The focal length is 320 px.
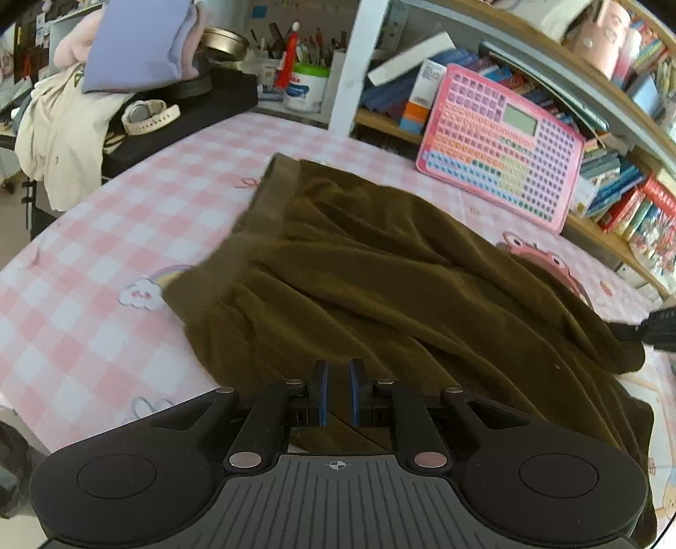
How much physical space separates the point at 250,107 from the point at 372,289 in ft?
1.66

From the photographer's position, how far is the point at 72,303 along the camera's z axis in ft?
0.59

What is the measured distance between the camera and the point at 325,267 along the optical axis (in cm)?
23.3

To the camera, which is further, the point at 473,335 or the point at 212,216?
the point at 212,216

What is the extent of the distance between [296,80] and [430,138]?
0.28 m

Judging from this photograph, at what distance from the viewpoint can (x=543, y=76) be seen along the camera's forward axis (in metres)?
0.36

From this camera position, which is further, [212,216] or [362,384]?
[212,216]

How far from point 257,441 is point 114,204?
1.046ft

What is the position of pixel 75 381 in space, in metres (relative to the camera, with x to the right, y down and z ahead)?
(-0.170, 0.057, 0.146)

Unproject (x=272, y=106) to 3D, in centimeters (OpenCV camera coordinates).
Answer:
(-13.6, -38.6, 56.3)

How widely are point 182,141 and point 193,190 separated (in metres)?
0.15

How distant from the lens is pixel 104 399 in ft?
0.48

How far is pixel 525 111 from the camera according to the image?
0.42 m

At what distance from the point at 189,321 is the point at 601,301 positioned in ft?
1.81

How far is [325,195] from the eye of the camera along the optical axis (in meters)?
0.29

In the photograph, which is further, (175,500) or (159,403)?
(159,403)

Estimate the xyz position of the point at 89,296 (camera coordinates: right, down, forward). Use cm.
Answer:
(-19.2, 0.3, 18.9)

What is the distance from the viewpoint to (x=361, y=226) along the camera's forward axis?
0.27m

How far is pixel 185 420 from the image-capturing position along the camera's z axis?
75 millimetres

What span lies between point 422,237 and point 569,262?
0.34 m

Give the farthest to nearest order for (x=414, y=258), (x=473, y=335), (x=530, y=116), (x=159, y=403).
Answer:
(x=530, y=116)
(x=414, y=258)
(x=473, y=335)
(x=159, y=403)

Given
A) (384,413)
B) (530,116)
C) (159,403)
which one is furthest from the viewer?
(530,116)

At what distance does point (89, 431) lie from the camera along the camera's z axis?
0.13m
